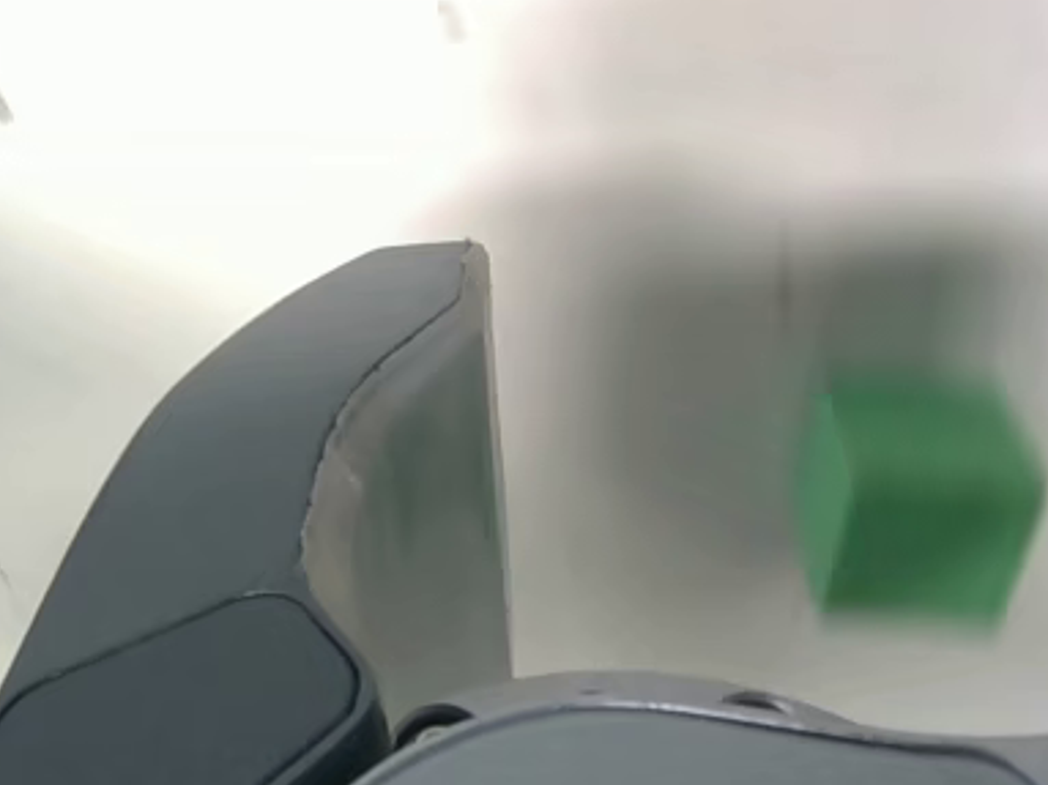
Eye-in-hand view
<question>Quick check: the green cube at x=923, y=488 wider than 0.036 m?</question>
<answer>Yes.</answer>
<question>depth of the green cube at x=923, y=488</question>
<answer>Somewhere near 22.1 cm.</answer>
